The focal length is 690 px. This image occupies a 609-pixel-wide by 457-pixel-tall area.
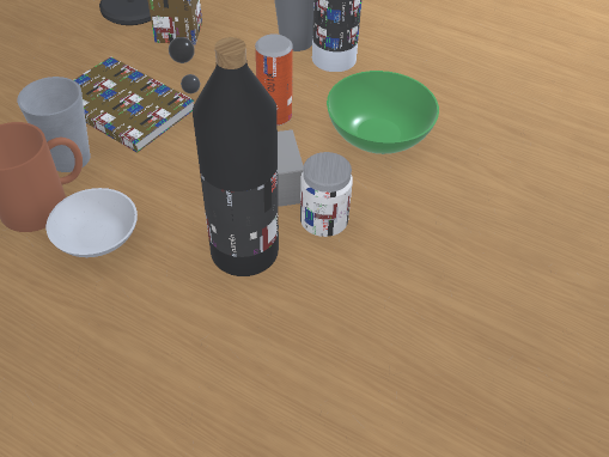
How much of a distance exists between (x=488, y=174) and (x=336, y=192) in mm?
273

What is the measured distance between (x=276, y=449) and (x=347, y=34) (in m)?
0.66

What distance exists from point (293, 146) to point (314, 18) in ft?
0.94

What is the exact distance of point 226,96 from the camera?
0.67 meters

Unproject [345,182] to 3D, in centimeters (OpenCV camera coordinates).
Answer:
(5.0, -5.7, 83.9)

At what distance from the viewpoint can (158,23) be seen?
1.15 metres

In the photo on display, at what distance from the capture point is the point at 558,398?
0.76 m

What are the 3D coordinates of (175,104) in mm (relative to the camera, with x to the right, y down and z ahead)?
(-198, -190, 1050)

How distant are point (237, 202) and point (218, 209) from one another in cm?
3.1

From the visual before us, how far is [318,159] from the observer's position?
85.8cm

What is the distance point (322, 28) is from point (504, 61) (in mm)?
329

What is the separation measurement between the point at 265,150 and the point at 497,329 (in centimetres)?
35.4

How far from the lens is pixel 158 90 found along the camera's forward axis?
107.1 centimetres

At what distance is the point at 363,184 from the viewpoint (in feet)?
3.19

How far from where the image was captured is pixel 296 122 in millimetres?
1055

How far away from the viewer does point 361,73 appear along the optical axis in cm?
104.5

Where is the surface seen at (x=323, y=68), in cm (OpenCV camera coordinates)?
(3.2, -26.8, 114.1)

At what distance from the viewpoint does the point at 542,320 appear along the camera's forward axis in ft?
2.72
